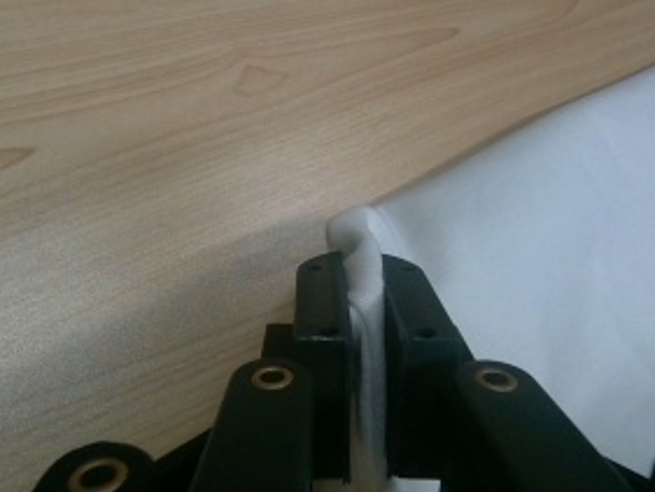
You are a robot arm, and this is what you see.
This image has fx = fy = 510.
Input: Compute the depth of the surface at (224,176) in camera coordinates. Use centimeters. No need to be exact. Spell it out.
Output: fifteen centimetres
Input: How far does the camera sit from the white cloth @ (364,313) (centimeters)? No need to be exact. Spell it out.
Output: nine centimetres
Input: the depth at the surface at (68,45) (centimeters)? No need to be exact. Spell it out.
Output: fifteen centimetres
